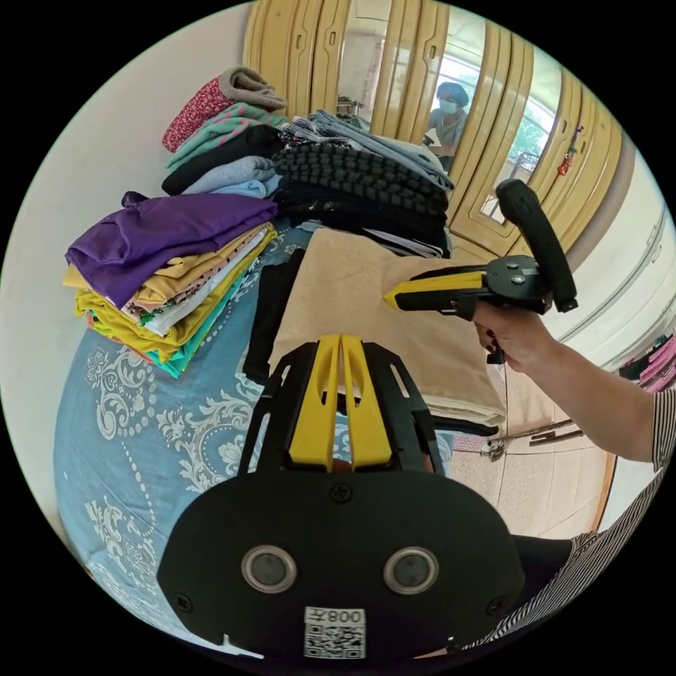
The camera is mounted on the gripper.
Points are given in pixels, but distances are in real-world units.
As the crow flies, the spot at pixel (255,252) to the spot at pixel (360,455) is 40.1 centimetres.
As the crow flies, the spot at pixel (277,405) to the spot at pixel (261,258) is 45.0 centimetres.
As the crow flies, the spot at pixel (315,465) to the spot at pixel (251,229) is 38.6 centimetres.
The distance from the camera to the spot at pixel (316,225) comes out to 46.5 centimetres.
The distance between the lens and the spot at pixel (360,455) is 6.3 centimetres.
